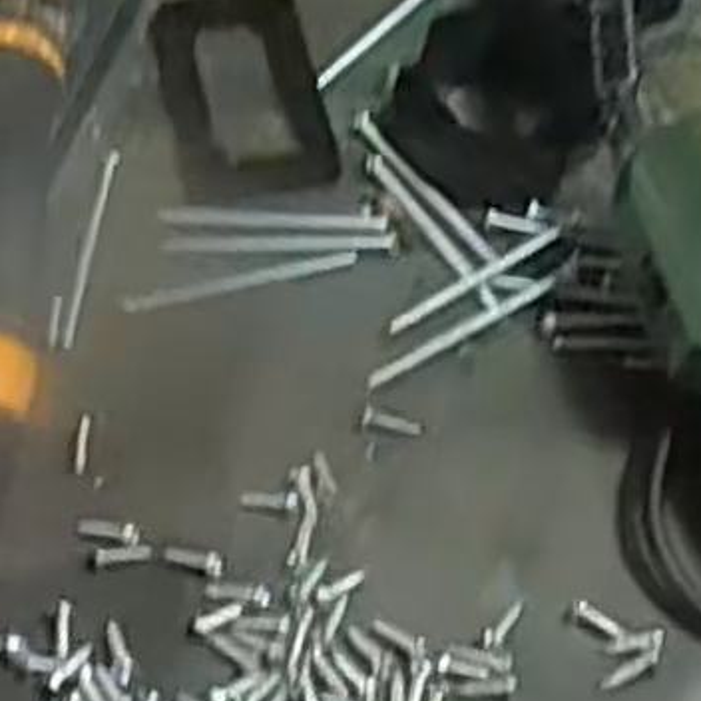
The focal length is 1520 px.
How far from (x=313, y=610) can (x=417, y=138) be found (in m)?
0.145

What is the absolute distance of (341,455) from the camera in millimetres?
372

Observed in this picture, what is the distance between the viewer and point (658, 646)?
34.2 centimetres

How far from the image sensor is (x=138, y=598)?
13.76 inches

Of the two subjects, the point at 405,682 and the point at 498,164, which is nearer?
the point at 405,682

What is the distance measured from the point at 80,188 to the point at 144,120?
0.032m

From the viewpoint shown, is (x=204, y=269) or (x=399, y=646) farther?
(x=204, y=269)

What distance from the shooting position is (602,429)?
14.88 inches

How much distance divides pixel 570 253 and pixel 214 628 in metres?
0.140

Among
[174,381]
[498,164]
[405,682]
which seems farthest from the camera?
[498,164]

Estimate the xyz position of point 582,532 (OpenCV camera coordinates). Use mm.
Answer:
(55, 43, 360)

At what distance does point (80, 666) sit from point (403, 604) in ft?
0.245

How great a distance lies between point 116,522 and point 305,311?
77 mm

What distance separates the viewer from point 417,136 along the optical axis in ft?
1.400

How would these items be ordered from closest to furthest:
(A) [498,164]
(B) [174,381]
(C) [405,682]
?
(C) [405,682], (B) [174,381], (A) [498,164]

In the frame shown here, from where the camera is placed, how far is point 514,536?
360 millimetres

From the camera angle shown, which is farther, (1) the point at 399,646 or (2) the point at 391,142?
(2) the point at 391,142

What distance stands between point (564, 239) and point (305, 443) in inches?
3.64

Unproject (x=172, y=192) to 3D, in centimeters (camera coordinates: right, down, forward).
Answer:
(-4.9, -4.3, 41.8)

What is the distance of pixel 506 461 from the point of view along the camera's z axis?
1.223 feet

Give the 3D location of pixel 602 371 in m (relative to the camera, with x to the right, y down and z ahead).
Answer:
(0.064, 0.005, 0.387)

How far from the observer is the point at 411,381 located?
1.262ft

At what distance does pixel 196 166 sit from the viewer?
42.5 cm
